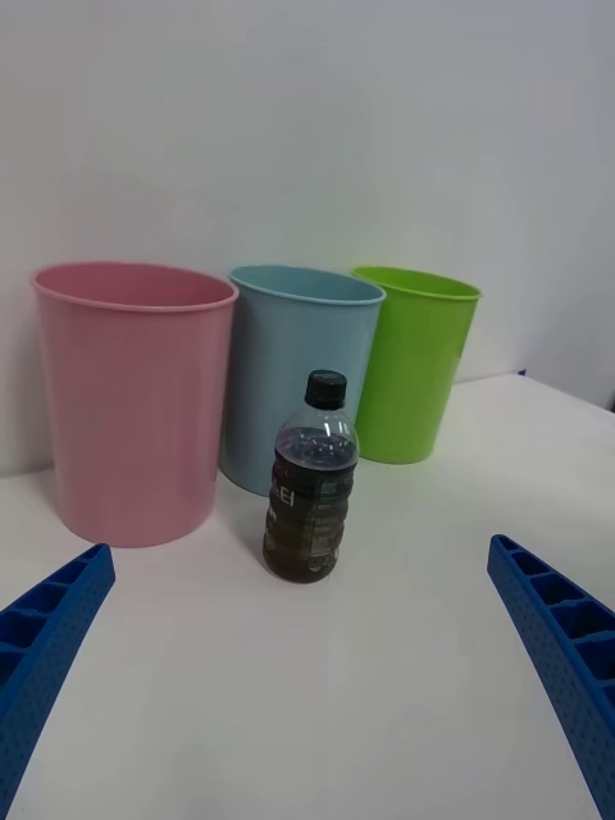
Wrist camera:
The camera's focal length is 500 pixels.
Operator: Which half of the photo would a careless crop have to discard to lose the green bin near (x=413, y=360), right or left?
Robot: Right.
Operator: To move the green bin near (x=413, y=360) toward the middle of the image, do I slide it right or left?
Robot: Left.
